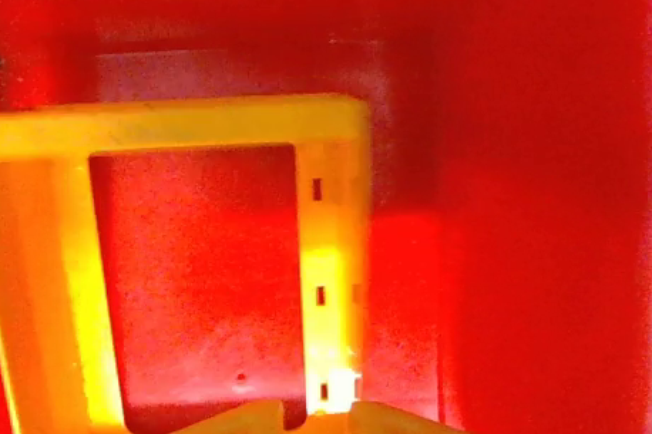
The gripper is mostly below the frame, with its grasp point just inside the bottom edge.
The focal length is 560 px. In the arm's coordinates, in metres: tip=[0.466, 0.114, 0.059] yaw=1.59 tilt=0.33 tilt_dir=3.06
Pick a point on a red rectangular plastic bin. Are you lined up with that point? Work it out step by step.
Red rectangular plastic bin: pixel (531, 29)
Going straight down, the gripper lands at: (309, 344)
Error right in the picture ≈ 0.028 m
Error up in the picture ≈ 0.061 m
Picture right, in the arm's axes = (cos(yaw), sin(yaw)) = (cos(1.59), sin(1.59)) = (-0.019, 1.000)
Picture up, in the arm's axes = (-sin(yaw), cos(yaw)) = (-1.000, -0.019)
Move = error right × picture right + error up × picture up = 0.028 × (-0.019, 1.000) + 0.061 × (-1.000, -0.019) = (-0.062, 0.027) m
New position = tip + move = (0.466, 0.114) + (-0.062, 0.027) = (0.404, 0.141) m
Length of the move = √((-0.062)² + 0.027²) = 0.068 m
Lined up (within 0.02 m)? 0.068 ≥ 0.02, so no
